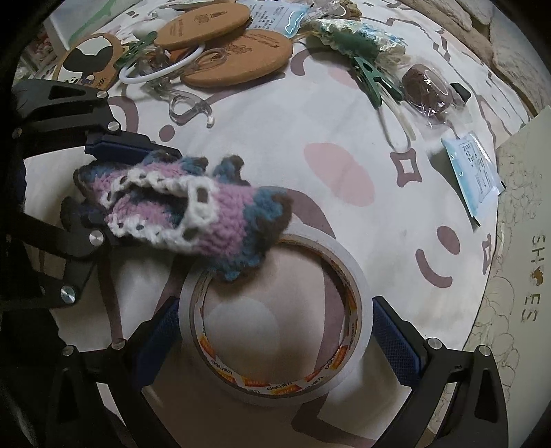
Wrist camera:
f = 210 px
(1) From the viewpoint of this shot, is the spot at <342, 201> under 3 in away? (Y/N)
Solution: N
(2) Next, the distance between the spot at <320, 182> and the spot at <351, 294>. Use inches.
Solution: That's roughly 2.4 in.
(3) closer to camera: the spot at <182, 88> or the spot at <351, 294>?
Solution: The spot at <351, 294> is closer to the camera.
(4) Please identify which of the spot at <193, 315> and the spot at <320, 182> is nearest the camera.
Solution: Closer: the spot at <193, 315>
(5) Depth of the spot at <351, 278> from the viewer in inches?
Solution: Somewhere near 3.7 in.
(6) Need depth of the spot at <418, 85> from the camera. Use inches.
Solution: It's 4.3 in away.
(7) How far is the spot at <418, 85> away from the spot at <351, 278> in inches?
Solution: It's about 6.4 in.
